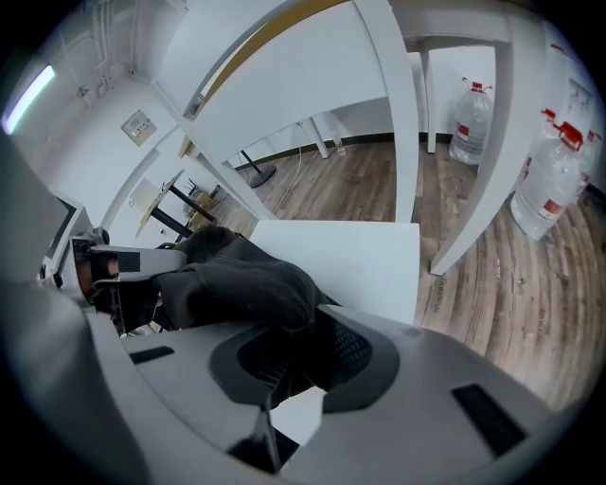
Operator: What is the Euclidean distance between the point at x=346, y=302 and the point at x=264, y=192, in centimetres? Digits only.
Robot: 158.2
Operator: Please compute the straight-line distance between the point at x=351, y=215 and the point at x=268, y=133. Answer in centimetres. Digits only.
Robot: 73.3
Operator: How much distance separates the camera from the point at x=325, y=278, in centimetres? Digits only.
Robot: 23.3
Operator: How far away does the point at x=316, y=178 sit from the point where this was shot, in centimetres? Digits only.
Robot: 121.3
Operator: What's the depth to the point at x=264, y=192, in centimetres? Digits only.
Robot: 157.0
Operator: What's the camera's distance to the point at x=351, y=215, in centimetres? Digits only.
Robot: 83.0
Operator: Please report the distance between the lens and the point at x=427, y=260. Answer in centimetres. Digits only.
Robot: 51.5
